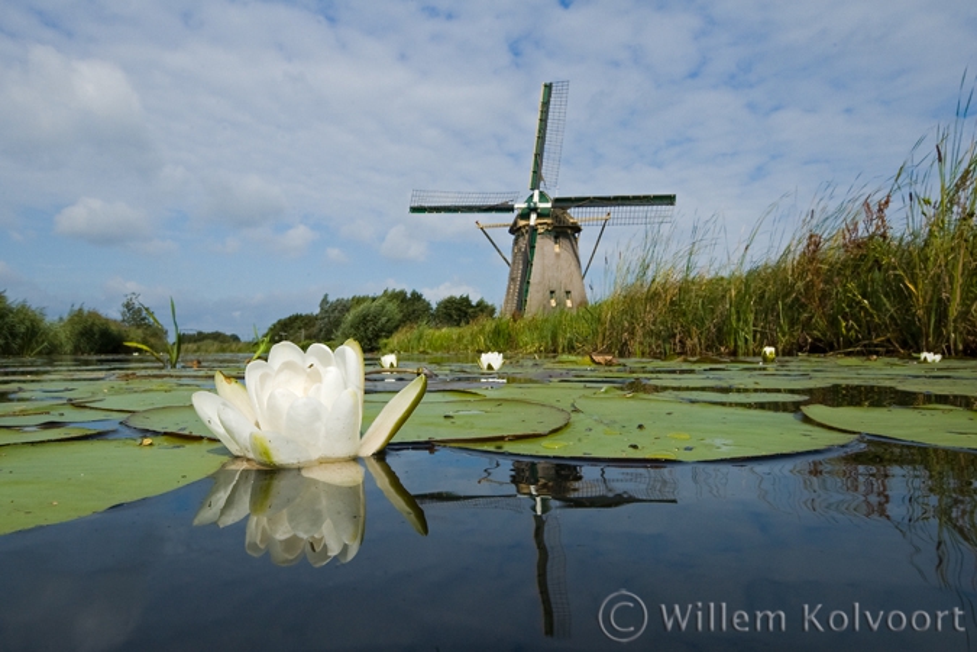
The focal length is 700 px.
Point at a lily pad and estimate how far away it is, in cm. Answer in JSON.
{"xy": [672, 432], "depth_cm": 45.5}
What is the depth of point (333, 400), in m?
0.364
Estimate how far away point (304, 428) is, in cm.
35.8
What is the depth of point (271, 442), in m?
0.353
